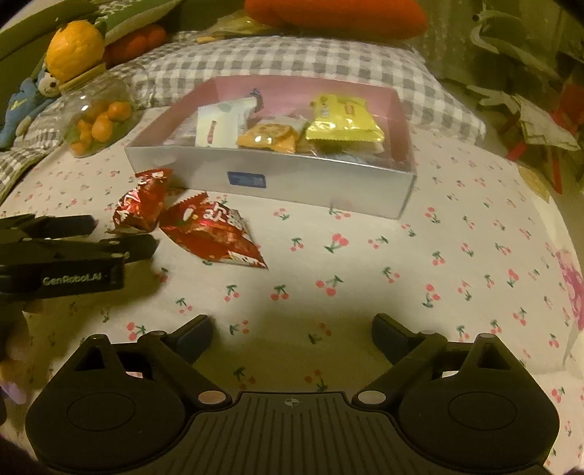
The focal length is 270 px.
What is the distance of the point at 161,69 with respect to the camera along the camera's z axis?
34.3cm

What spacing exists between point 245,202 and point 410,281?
14.2 cm

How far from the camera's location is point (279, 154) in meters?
0.185

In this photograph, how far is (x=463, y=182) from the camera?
0.241 meters

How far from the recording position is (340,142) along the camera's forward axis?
0.726ft

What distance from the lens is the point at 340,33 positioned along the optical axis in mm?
386

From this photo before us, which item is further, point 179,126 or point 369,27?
point 369,27

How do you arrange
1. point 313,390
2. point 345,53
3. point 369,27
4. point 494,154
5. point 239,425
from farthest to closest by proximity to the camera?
point 369,27 > point 345,53 > point 494,154 > point 313,390 > point 239,425

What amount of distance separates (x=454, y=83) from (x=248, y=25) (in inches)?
69.99

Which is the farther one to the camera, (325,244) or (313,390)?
(325,244)

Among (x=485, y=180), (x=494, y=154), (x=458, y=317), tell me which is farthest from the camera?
(x=494, y=154)

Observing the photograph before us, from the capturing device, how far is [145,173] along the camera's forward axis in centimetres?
21.0

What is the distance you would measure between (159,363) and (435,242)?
200 mm

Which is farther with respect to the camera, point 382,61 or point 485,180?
point 382,61

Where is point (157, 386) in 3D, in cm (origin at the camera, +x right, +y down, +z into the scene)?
(-3.4, 3.3, 5.6)

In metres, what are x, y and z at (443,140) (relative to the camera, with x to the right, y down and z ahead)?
(0.195, -0.144, 0.292)

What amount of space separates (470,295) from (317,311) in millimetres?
113

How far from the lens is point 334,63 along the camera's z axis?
308mm

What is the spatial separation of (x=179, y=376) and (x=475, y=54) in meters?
2.193

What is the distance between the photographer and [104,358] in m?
0.063

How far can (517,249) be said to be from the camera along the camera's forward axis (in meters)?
0.187

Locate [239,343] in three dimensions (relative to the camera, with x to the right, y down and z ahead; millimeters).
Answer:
(-31, 53, 149)

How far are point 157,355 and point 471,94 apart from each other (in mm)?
2085
